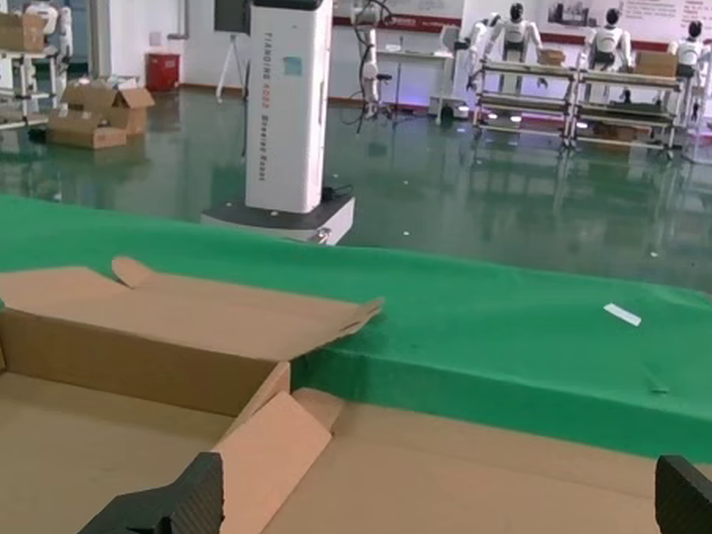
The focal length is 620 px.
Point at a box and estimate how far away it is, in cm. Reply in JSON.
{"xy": [649, 63], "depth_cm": 581.9}
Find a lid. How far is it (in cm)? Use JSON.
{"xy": [243, 320], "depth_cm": 56.8}
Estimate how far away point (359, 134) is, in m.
5.68
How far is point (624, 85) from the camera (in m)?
5.89
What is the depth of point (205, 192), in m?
3.84
